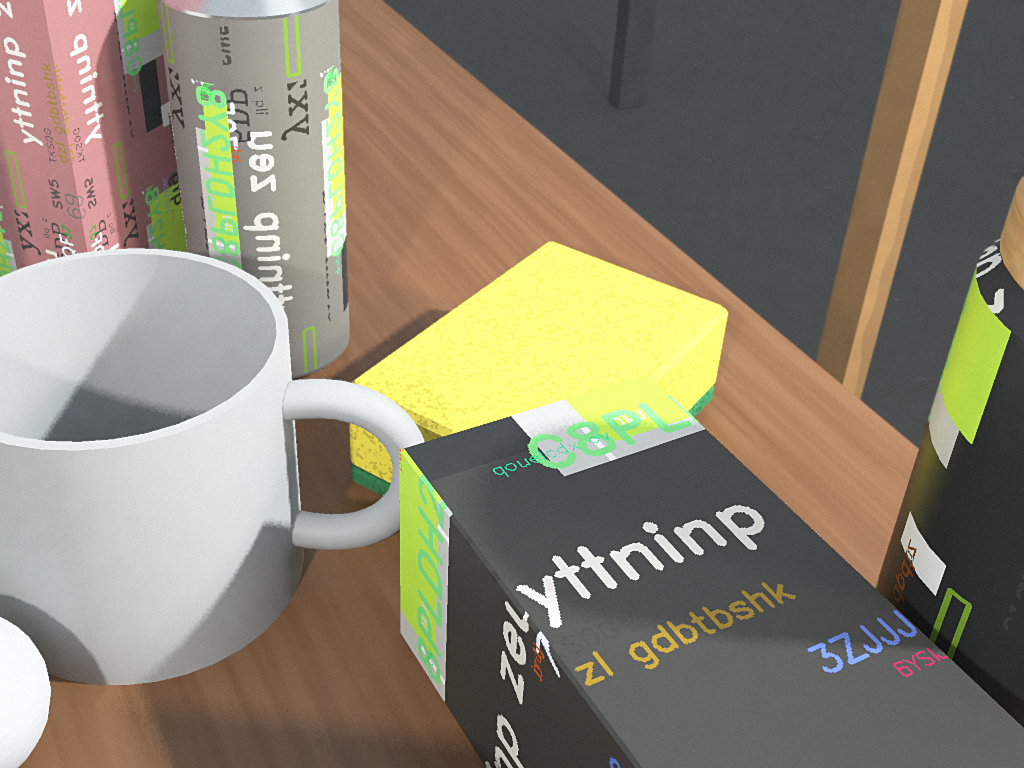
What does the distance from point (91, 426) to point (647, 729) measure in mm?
208

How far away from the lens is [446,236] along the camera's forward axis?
1.685ft

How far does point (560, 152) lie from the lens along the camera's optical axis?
583 mm

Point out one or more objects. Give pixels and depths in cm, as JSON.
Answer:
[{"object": "mug", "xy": [174, 501], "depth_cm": 28.9}]

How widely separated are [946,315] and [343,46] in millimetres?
1818

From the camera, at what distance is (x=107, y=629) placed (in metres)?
0.306

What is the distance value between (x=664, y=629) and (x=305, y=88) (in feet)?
0.656

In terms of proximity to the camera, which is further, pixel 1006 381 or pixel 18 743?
pixel 18 743

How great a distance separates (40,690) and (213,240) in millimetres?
159

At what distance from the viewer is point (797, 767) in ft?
0.750

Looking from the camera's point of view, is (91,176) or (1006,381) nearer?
(1006,381)

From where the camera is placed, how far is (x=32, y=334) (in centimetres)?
33.9

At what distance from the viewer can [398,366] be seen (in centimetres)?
37.3

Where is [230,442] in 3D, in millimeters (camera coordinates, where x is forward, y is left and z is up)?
(292, 66, -14)

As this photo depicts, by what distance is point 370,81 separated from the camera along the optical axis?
63.9 centimetres

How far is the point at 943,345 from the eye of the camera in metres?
2.181

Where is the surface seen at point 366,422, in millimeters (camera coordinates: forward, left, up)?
(311, 37, -10)

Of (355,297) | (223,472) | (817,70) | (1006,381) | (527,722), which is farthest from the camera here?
(817,70)
